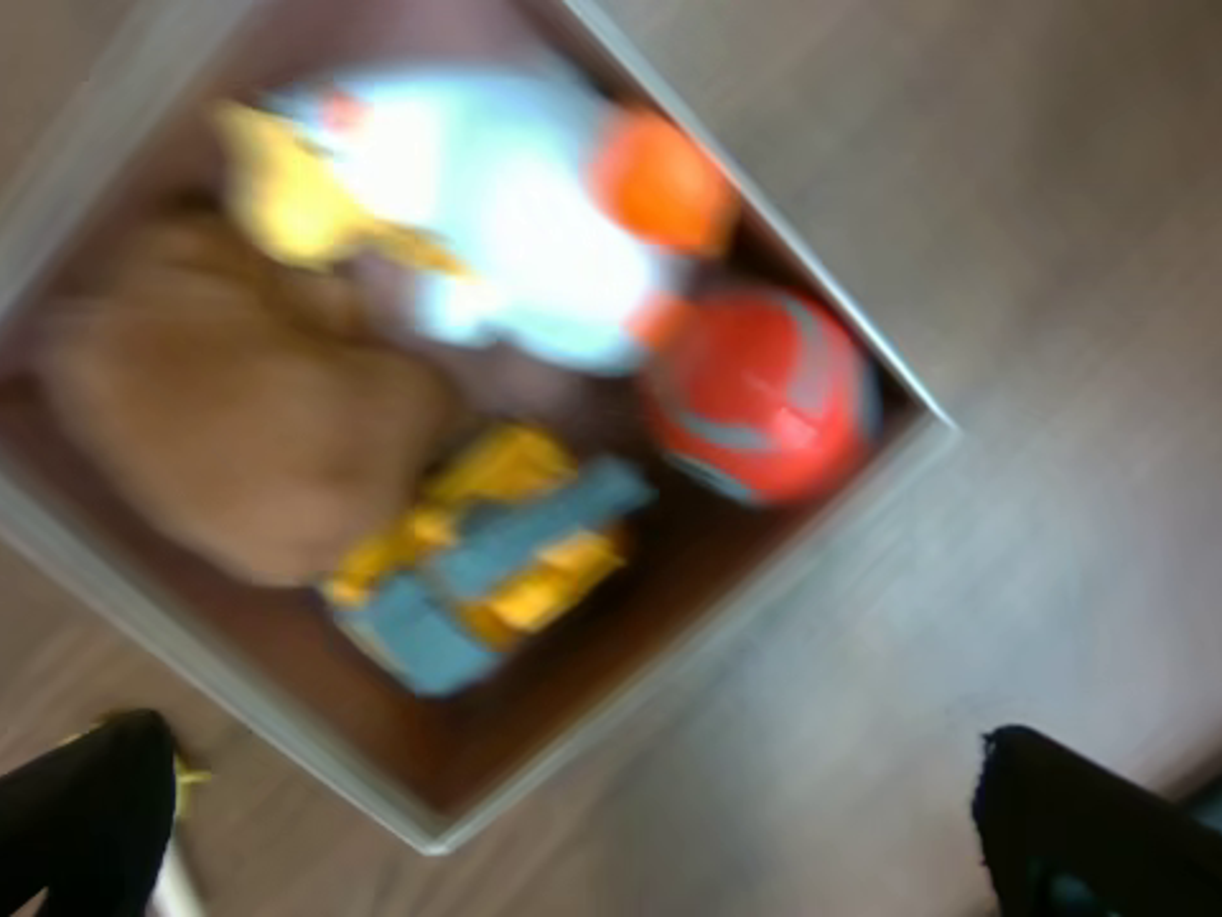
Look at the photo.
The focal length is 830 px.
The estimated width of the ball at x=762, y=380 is 0.058 metres.
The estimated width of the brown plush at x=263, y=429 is 0.098 metres.
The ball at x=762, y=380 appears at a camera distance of 0.210 metres.
